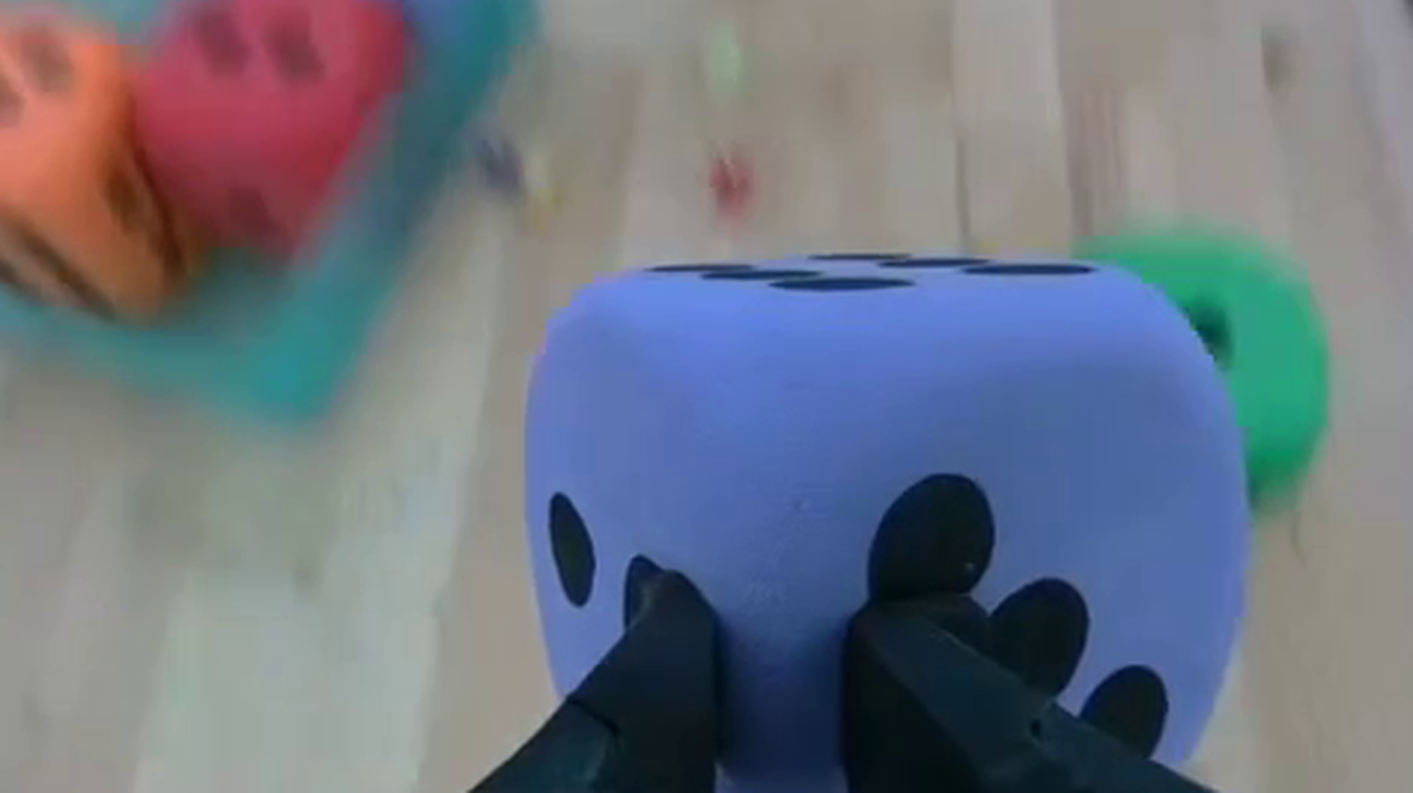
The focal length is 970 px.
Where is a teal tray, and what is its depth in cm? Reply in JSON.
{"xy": [275, 347], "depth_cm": 31.3}
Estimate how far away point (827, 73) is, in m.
0.423
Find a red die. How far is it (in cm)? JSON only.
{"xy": [281, 49], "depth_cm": 31.7}
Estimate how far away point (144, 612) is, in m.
0.335
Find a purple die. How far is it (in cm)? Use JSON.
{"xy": [845, 427], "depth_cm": 9.9}
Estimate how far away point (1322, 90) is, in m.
0.423
